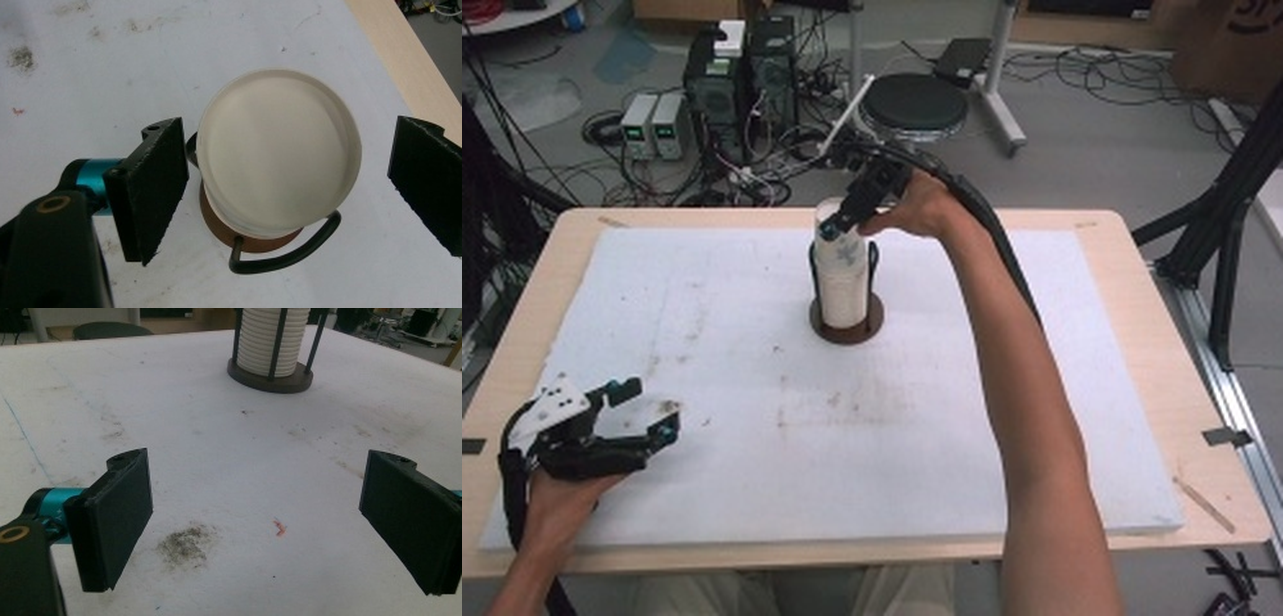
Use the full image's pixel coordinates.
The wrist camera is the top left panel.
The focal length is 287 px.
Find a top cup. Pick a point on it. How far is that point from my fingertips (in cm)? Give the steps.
Where the fingertips would meet: at (288, 166), depth ~ 11.2 cm
Top cup: at (280, 150), depth ~ 10.4 cm
Forward = object depth - fingertip depth = 10.4 - 11.2 = -0.8 cm
Right of the fingertips ~ -0.3 cm
Down from the fingertips ~ -0.6 cm
Distance = sqrt(forward**2 + right**2 + down**2) = sqrt((-0.8)**2 + (-0.3)**2 + (-0.6)**2) = 1.0 cm
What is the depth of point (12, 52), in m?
0.285
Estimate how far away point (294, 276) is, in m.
0.267
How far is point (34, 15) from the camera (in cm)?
29.4
